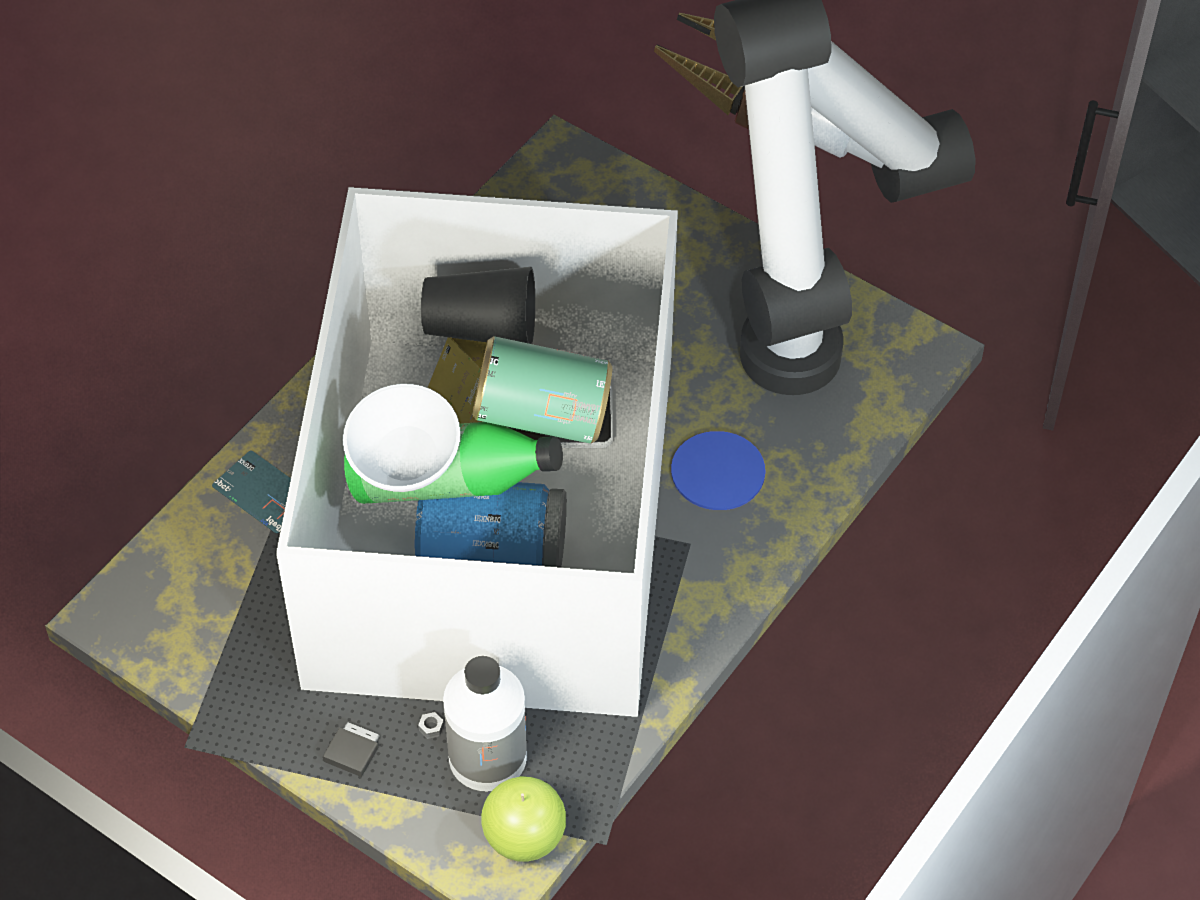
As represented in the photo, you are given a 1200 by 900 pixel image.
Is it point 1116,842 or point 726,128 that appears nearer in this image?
point 1116,842

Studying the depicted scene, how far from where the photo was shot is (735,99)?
2.533m

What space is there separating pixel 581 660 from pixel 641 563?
0.141 m

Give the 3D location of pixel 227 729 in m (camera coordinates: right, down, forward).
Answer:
(-0.327, 0.246, 2.248)

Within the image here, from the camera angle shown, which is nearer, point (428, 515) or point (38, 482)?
point (428, 515)

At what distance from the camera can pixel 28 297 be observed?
3460 millimetres

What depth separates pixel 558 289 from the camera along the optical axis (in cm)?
240.7

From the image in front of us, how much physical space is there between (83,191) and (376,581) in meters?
1.622

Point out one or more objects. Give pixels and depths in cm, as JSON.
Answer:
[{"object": "can", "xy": [542, 390], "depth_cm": 218.2}, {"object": "bowl", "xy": [401, 437], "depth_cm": 223.3}]

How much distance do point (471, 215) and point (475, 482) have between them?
26.7cm

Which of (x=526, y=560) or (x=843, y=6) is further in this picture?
(x=843, y=6)

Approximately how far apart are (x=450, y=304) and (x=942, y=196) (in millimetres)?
1405

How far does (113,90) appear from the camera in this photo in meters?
3.685

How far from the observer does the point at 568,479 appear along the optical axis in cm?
240.3

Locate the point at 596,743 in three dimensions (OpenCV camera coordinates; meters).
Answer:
(-0.003, 0.257, 2.241)

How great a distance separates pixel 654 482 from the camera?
222.8cm

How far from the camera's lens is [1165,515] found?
2.136 meters

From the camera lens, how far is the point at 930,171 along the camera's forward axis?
8.247ft
